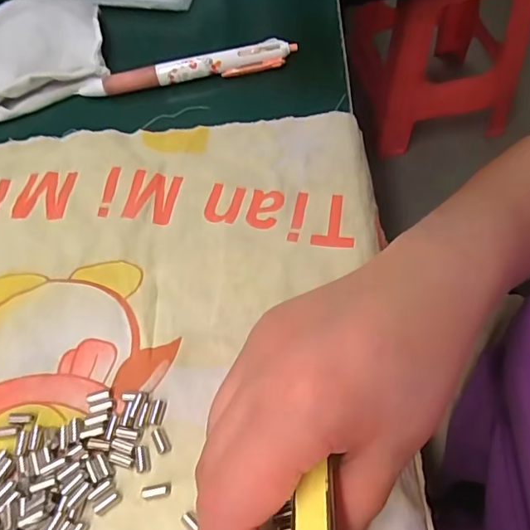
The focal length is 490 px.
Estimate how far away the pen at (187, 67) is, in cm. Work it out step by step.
Edges: (80, 94), (298, 45)
Actual span across the line of sight ≈ 14.8 cm
Apparent span = √((298 − 80)² + (94 − 45)²) = 223 px
Distance from the camera = focal length × actual span / apparent span = 490 × 14.8 / 223 = 32.5 cm
